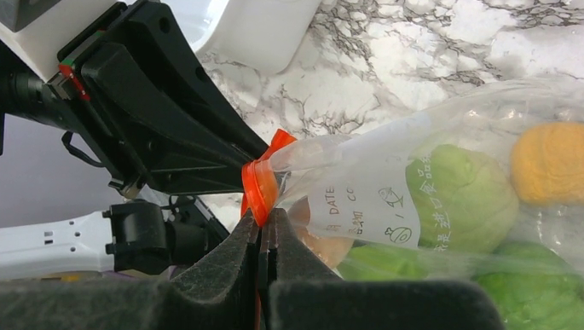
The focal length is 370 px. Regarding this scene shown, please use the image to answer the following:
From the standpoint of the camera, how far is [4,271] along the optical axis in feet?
1.265

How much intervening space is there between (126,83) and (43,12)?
4.6 cm

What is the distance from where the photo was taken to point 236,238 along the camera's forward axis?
0.105 meters

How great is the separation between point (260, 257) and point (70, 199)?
2.415 feet

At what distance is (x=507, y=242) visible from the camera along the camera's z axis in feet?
0.833

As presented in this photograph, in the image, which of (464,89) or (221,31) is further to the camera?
(221,31)

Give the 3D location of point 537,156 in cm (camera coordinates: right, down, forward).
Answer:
(16.9, -0.6, 25.6)

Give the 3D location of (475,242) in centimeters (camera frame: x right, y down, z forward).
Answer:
(12.2, 5.2, 24.7)

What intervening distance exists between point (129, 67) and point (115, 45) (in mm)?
12

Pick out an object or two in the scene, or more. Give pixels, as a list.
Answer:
- zip-top bag [363, 153]
- food [455, 196]

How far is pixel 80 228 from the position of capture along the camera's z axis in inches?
17.11

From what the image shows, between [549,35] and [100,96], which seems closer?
[100,96]

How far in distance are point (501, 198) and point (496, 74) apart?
0.138 m

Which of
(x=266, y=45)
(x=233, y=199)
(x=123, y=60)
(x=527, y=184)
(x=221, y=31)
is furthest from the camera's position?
(x=233, y=199)

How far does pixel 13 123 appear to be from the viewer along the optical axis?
584 millimetres

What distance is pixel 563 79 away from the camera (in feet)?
0.988

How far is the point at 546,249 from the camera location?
0.254 meters

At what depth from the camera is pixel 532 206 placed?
259 mm
